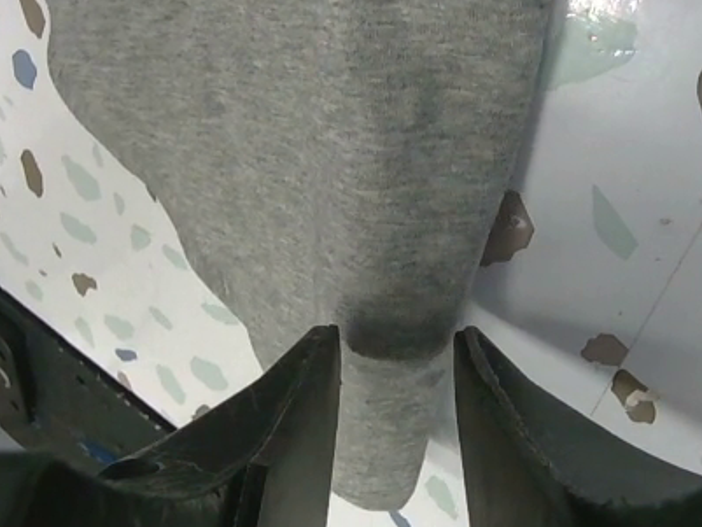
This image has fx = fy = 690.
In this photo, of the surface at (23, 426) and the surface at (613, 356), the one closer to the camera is the surface at (613, 356).
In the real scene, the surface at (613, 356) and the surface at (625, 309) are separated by 0.5 inches, point to point.
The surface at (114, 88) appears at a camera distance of 7.8 inches.
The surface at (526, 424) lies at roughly 3.5 inches from the camera.
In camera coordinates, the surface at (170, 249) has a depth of 9.1 inches.
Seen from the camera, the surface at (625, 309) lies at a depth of 5.4 inches.
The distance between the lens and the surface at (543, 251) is 5.6 inches.
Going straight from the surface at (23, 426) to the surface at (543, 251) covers 13.9 inches.
